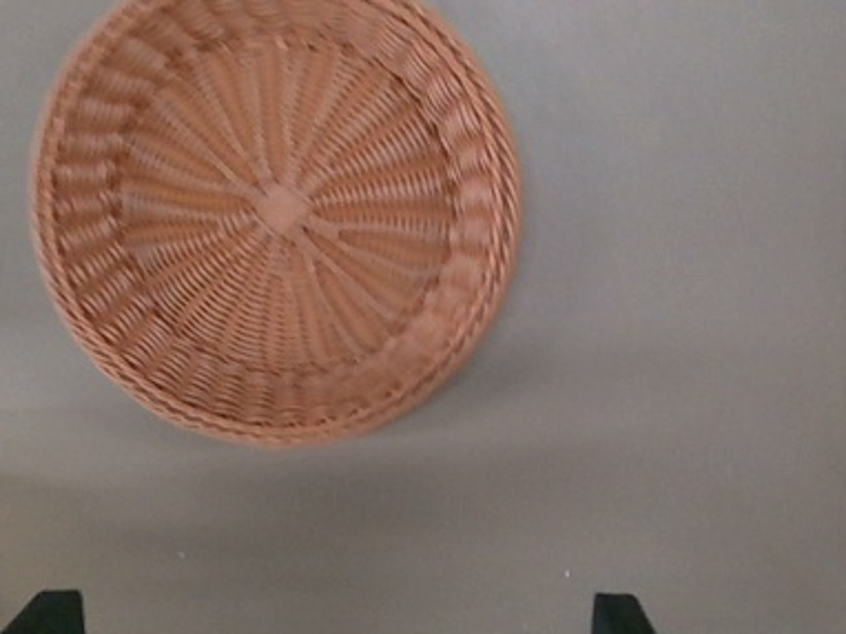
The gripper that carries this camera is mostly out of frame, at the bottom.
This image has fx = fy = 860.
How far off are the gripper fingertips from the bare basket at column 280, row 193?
Roughly 16.5in.
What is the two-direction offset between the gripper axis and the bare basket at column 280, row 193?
Left by 2.7in / up by 2.9in.
